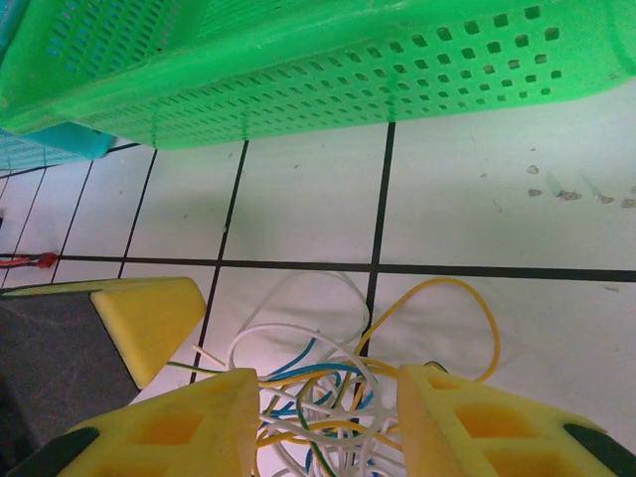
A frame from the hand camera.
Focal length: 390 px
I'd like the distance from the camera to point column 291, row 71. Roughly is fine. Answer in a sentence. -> Point column 291, row 71 sits 6in from the camera.
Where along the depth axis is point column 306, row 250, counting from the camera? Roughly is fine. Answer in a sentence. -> In this image, the depth of point column 306, row 250 is roughly 8in.
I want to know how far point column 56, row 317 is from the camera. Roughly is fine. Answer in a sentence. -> Measured from the camera, point column 56, row 317 is 5in away.
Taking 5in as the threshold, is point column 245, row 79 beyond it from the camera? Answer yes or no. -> Yes
